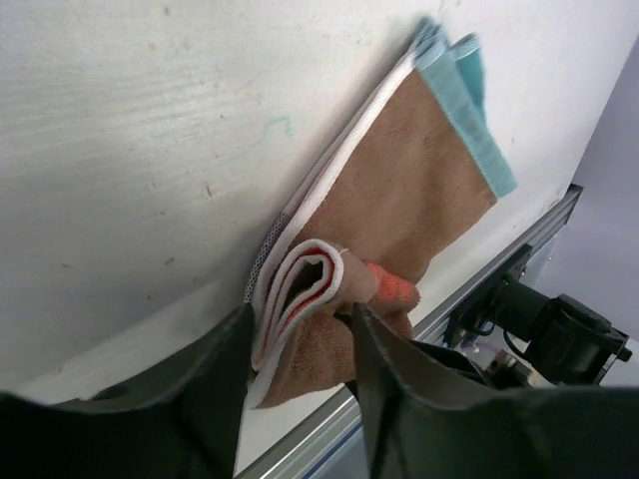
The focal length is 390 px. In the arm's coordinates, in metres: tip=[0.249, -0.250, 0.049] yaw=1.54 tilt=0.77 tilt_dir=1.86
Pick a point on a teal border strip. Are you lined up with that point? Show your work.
Teal border strip: at (433, 60)
Spot straight below the gripper: (280, 287)
Offset right in the picture ≈ 0.101 m
Offset up in the picture ≈ 0.072 m
Picture right, in the arm's axes = (cos(yaw), sin(yaw)) = (cos(1.54), sin(1.54)) = (0.031, 1.000)
Picture up, in the arm's axes = (-sin(yaw), cos(yaw)) = (-1.000, 0.031)
Move = offset right × picture right + offset up × picture up = 0.101 × (0.031, 1.000) + 0.072 × (-1.000, 0.031) = (-0.069, 0.103) m
New position = tip + move = (0.249, -0.250) + (-0.069, 0.103) = (0.180, -0.147) m
Distance to move = √((-0.069)² + 0.103²) = 0.124 m
Lined up (within 0.02 m)? 0.124 ≥ 0.02, so no
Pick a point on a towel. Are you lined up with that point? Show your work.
Towel: at (415, 169)
Spot straight below the gripper: (280, 287)
Offset right in the picture ≈ 0.097 m
Offset up in the picture ≈ 0.019 m
Picture right, in the arm's axes = (cos(yaw), sin(yaw)) = (cos(1.54), sin(1.54)) = (0.031, 1.000)
Picture up, in the arm's axes = (-sin(yaw), cos(yaw)) = (-1.000, 0.031)
Move = offset right × picture right + offset up × picture up = 0.097 × (0.031, 1.000) + 0.019 × (-1.000, 0.031) = (-0.016, 0.098) m
New position = tip + move = (0.249, -0.250) + (-0.016, 0.098) = (0.233, -0.152) m
Distance to move = √((-0.016)² + 0.098²) = 0.099 m
Lined up (within 0.02 m)? 0.099 ≥ 0.02, so no
